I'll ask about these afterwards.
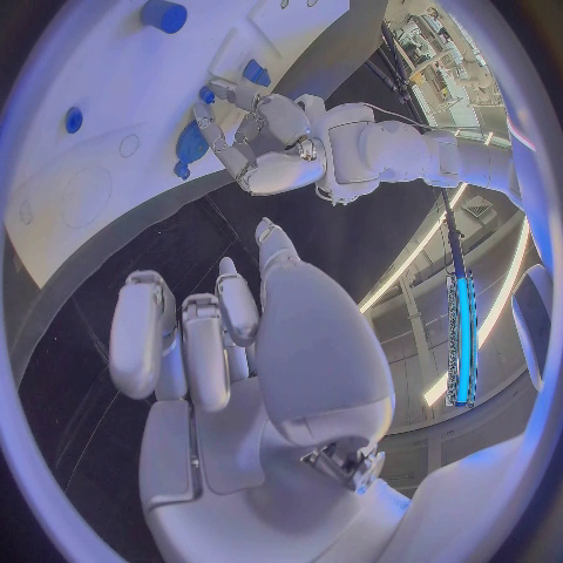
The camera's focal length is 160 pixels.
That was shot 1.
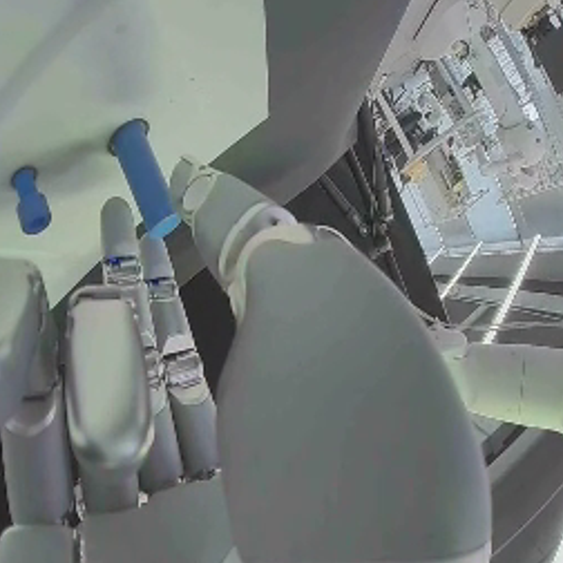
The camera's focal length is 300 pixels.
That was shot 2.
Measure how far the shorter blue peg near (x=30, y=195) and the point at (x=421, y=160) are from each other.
343.5cm
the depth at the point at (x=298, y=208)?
68.7cm
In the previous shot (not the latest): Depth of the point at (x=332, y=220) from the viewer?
89.3cm
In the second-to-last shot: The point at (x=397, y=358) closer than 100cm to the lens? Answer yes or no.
no
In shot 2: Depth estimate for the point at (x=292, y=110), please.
25.6cm
